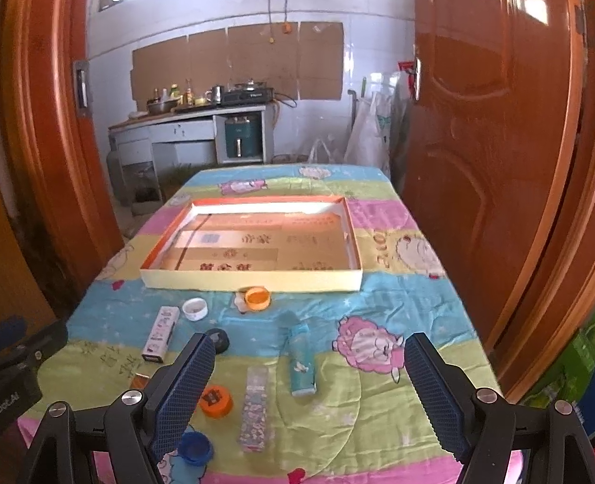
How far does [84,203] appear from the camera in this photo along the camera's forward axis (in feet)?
1.208

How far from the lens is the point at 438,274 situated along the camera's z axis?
1.257 ft

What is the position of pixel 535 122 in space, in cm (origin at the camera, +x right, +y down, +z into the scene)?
(46.6, -24.9, 39.5)

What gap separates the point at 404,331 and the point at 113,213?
0.505 meters

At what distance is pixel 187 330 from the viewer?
311 millimetres

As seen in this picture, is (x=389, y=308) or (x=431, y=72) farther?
(x=431, y=72)

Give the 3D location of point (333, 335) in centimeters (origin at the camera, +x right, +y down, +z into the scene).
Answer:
(3.8, 10.0, 29.8)

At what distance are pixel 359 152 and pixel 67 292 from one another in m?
1.545

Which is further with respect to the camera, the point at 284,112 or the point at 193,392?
the point at 284,112

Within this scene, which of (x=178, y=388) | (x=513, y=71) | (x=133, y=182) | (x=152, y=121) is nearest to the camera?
(x=178, y=388)

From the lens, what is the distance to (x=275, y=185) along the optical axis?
0.682m

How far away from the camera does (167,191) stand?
6.660ft

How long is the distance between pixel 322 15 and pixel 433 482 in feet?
8.151

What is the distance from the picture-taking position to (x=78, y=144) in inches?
13.12

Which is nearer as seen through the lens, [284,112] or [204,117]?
[204,117]

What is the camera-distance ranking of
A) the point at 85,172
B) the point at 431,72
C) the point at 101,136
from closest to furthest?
the point at 85,172 < the point at 431,72 < the point at 101,136

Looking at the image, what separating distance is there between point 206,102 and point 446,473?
7.920 feet

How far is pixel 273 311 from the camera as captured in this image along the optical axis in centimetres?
33.3

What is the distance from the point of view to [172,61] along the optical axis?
1919 millimetres

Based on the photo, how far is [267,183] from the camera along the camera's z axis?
0.697 meters

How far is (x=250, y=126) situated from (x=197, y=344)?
76.60 inches

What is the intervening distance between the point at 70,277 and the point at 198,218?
0.883ft

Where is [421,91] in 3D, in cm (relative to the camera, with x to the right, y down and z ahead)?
(47.5, -59.8, 95.1)
